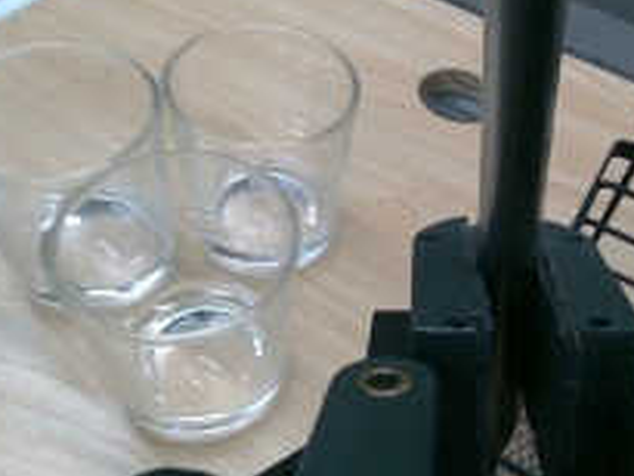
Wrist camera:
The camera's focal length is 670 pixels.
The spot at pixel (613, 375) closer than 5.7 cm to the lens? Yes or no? no
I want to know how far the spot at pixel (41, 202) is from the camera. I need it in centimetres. 23.4
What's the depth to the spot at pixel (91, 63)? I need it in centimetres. 27.2
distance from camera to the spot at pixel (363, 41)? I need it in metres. 0.419
